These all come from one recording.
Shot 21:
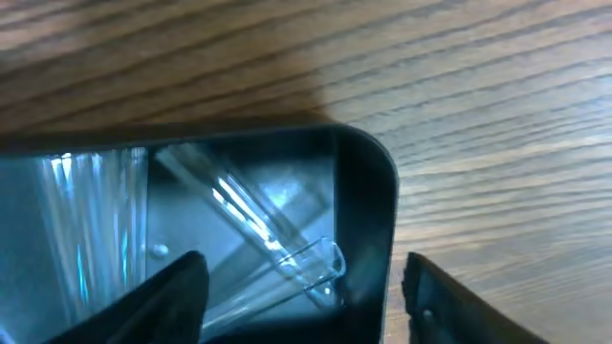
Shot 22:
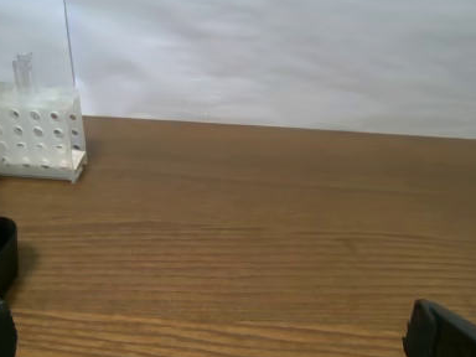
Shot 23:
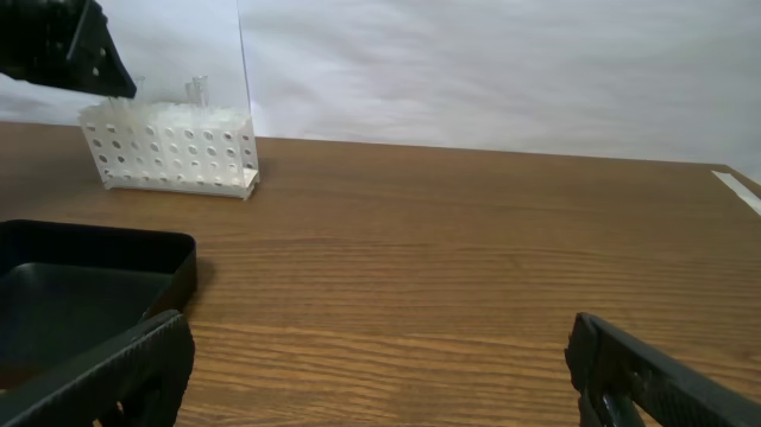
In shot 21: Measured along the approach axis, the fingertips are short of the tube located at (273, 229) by 3.8 cm.
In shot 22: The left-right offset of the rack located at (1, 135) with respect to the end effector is 23.3 cm to the left.
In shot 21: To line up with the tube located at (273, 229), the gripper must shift left.
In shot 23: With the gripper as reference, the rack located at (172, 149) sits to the left.
